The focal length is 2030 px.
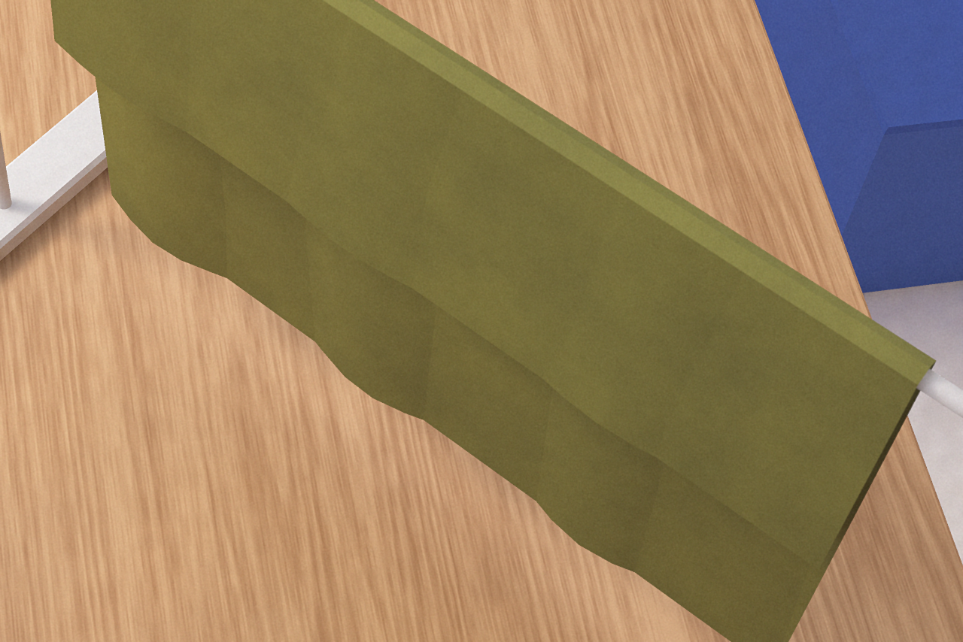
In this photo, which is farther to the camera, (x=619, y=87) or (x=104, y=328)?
(x=619, y=87)

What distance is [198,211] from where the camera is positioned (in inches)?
32.17

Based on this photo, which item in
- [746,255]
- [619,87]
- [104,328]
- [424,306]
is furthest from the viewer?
[619,87]

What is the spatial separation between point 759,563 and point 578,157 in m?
0.192

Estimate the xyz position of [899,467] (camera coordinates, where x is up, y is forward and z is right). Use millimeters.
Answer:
(-64, 891, 184)

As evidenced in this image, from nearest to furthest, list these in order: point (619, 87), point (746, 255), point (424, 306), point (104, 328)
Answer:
point (746, 255) → point (424, 306) → point (104, 328) → point (619, 87)

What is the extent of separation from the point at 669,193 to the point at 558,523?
229 mm

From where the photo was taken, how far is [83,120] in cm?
93.8

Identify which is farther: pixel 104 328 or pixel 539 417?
pixel 104 328

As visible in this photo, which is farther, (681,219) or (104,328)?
(104,328)

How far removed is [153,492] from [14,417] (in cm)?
7.0

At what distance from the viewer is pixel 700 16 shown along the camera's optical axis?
102.7 centimetres

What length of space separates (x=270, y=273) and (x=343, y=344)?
43 mm

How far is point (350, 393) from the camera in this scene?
88.5cm

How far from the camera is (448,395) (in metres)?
0.792

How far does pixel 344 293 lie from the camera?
2.559 feet

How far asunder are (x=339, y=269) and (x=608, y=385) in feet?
0.472

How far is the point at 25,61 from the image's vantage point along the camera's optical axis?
0.969 meters

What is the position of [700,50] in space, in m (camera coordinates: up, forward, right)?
(0.135, 1.014, 0.109)

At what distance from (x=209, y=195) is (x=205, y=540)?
0.146 metres

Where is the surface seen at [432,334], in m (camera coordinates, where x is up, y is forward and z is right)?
(-0.005, 0.766, -0.019)

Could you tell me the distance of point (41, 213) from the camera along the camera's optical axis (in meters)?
0.910

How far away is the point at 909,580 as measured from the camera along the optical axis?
0.861 metres
